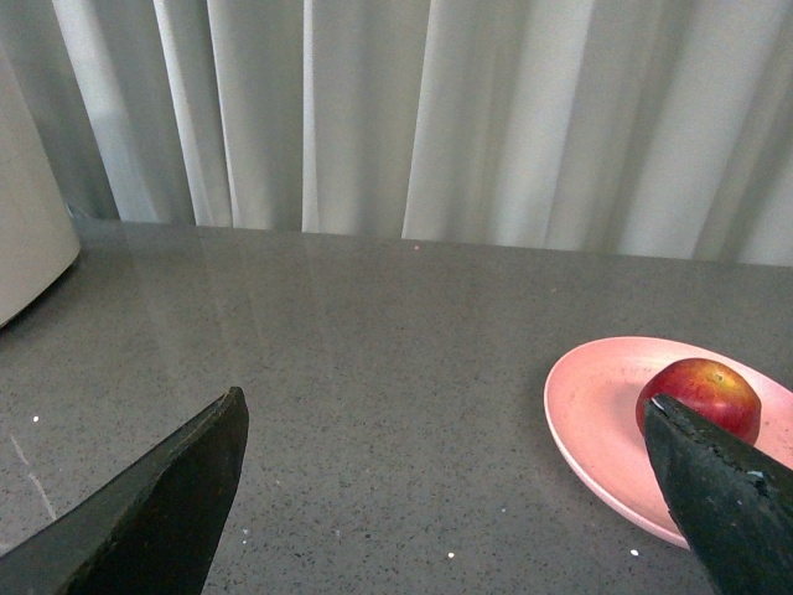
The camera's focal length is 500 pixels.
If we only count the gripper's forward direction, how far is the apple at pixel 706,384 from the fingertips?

20.6 cm

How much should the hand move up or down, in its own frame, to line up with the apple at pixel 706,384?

16.3 cm down

